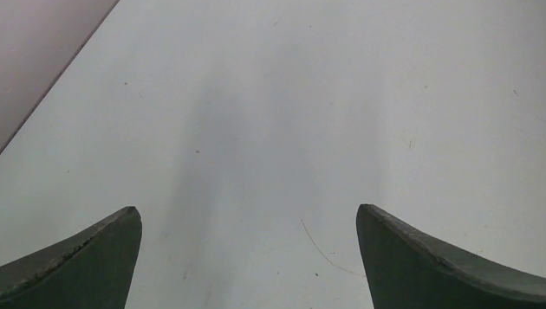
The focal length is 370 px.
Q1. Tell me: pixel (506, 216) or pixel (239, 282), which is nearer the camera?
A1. pixel (239, 282)

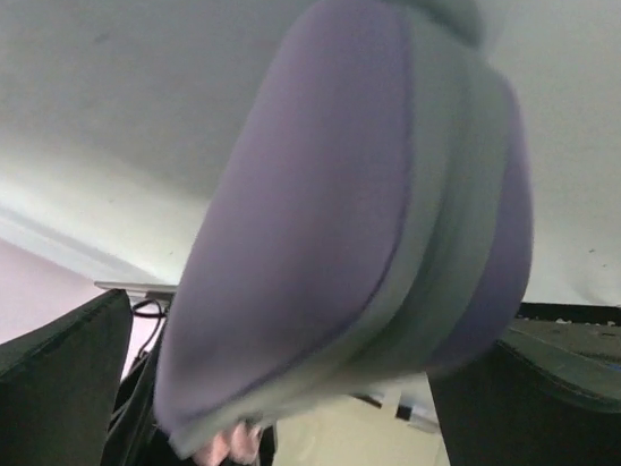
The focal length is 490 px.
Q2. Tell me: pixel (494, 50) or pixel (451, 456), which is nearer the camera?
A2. pixel (494, 50)

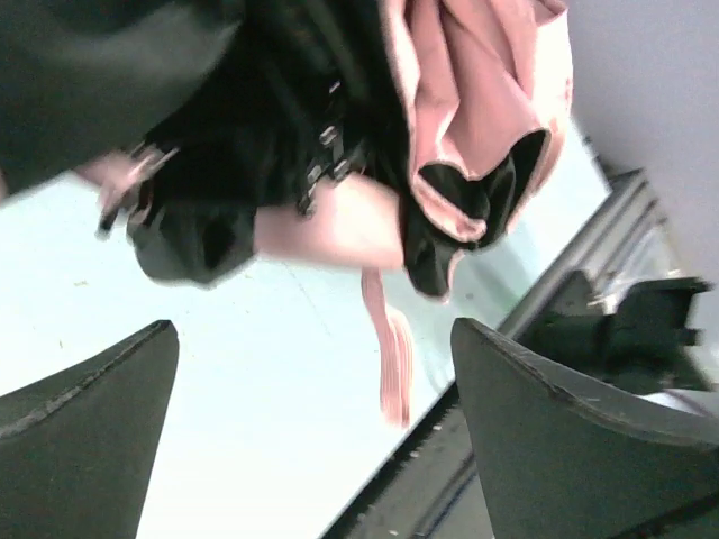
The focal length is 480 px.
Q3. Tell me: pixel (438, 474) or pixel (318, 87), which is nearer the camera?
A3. pixel (318, 87)

